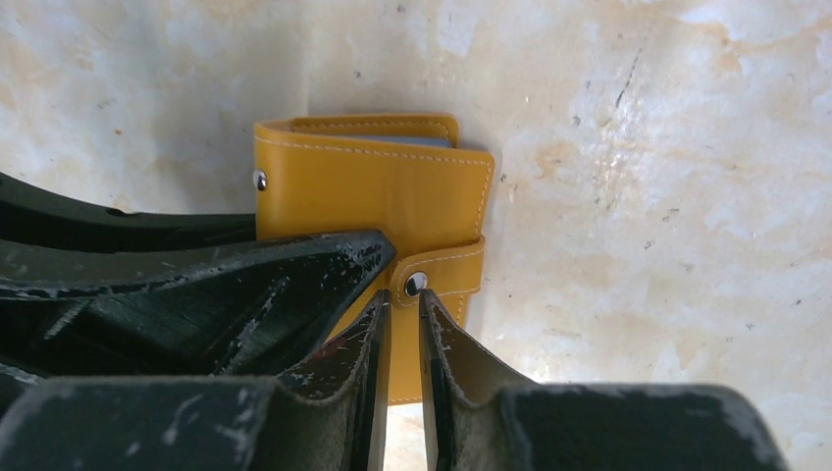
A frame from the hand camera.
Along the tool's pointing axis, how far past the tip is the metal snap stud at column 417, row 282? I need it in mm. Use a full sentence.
The approach-axis offset between the TCP and the metal snap stud at column 417, row 282 is 5 mm.

